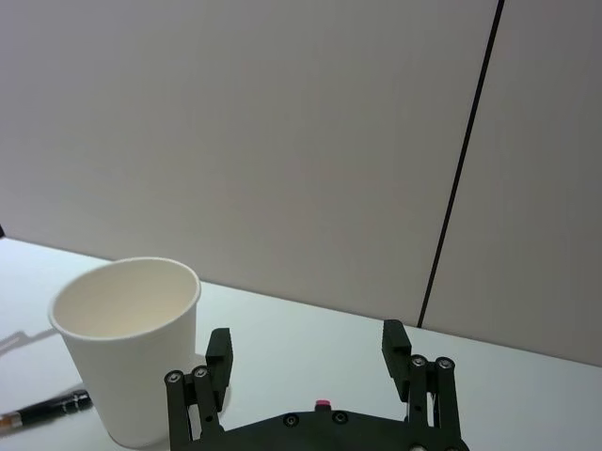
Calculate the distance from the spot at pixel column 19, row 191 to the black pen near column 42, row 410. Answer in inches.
Around 13.0in.
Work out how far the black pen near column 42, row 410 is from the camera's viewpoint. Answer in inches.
11.2in.
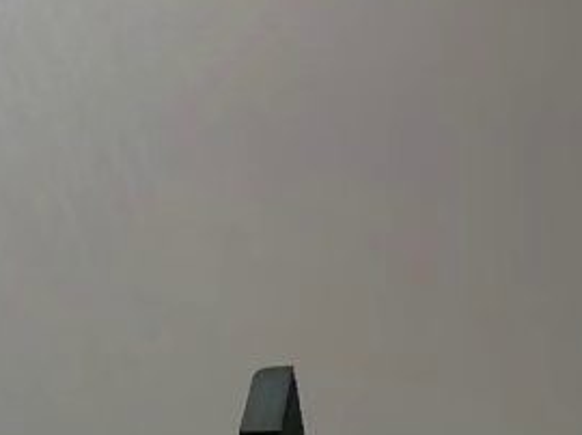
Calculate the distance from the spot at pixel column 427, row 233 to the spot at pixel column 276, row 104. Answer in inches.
Around 4.0in.
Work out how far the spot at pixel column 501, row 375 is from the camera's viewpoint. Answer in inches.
17.4in.
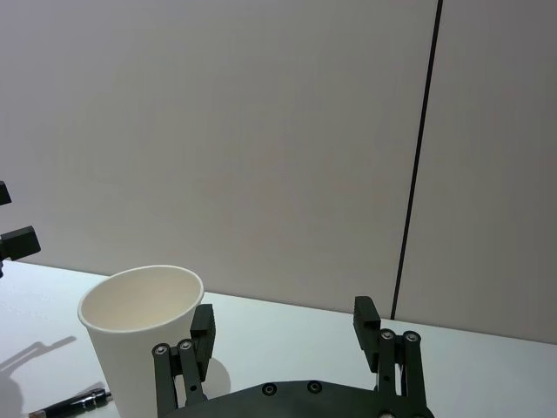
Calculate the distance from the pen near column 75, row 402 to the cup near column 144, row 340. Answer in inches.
Around 5.5in.
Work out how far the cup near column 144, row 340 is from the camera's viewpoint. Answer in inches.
9.0in.
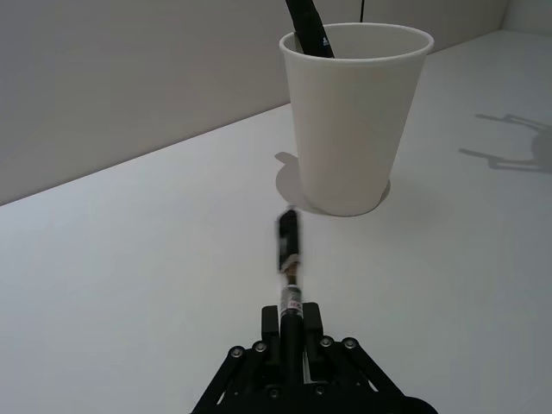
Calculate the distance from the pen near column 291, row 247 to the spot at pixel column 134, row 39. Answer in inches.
Around 8.9in.
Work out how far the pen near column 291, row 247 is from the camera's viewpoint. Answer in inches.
8.9in.
